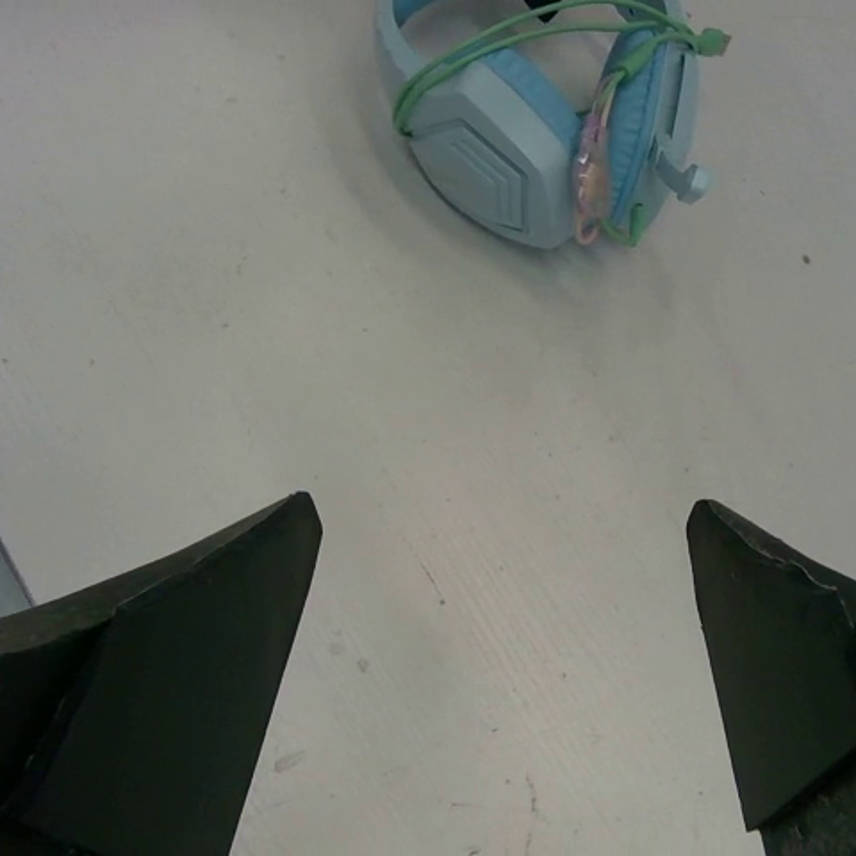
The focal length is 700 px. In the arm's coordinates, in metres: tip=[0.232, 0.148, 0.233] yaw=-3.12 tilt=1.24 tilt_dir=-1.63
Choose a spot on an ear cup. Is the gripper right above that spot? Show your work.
Ear cup: at (514, 66)
Spot straight below the gripper: (417, 613)
Offset right in the picture ≈ 0.020 m
Offset up in the picture ≈ 0.253 m
Picture right, in the arm's axes = (cos(yaw), sin(yaw)) = (cos(-3.12), sin(-3.12)) = (-1.000, -0.022)
Picture up, in the arm's axes = (-sin(yaw), cos(yaw)) = (0.022, -1.000)
Move = offset right · picture right + offset up · picture up = 0.020 · (-1.000, -0.022) + 0.253 · (0.022, -1.000) = (-0.014, -0.253) m
New position = tip + move = (0.232, 0.148) + (-0.014, -0.253) = (0.218, -0.105) m
Distance to move = √((-0.014)² + (-0.253)²) = 0.253 m
Lined up (within 0.02 m)? 0.253 ≥ 0.02, so no
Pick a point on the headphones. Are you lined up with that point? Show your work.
Headphones: at (544, 173)
Spot straight below the gripper: (417, 613)
Offset right in the picture ≈ 0.040 m
Offset up in the picture ≈ 0.203 m
Picture right, in the arm's axes = (cos(yaw), sin(yaw)) = (cos(-3.12), sin(-3.12)) = (-1.000, -0.022)
Picture up, in the arm's axes = (-sin(yaw), cos(yaw)) = (0.022, -1.000)
Move = offset right · picture right + offset up · picture up = 0.040 · (-1.000, -0.022) + 0.203 · (0.022, -1.000) = (-0.036, -0.204) m
New position = tip + move = (0.232, 0.148) + (-0.036, -0.204) = (0.196, -0.056) m
Distance to move = √((-0.036)² + (-0.204)²) = 0.207 m
Lined up (within 0.02 m)? 0.207 ≥ 0.02, so no
